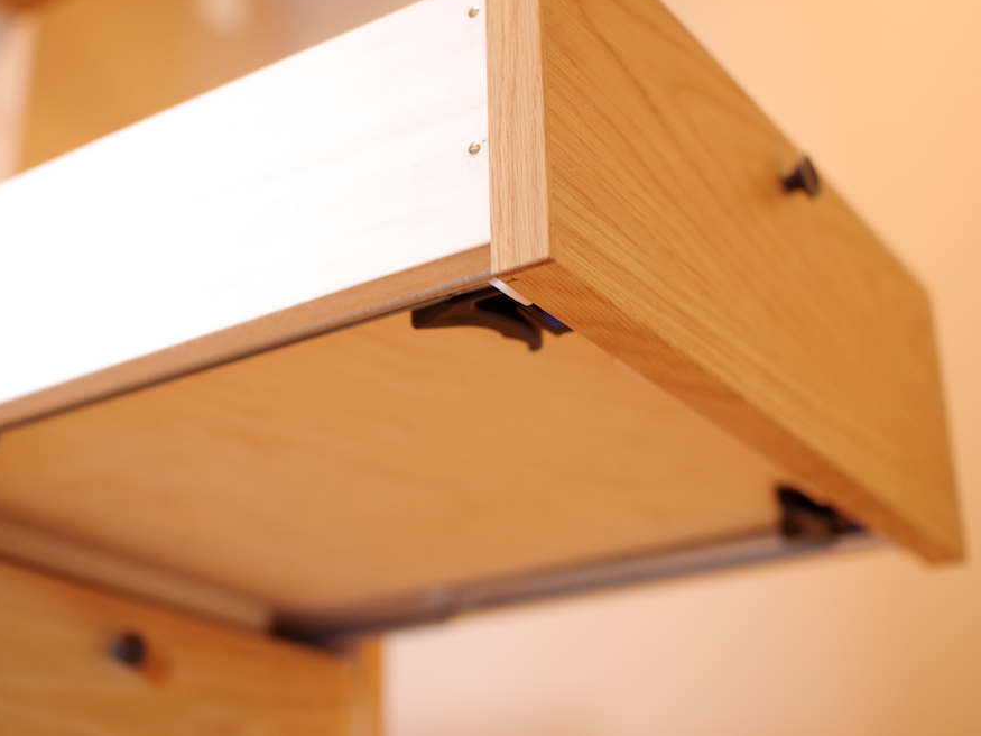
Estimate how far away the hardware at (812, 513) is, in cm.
69.7
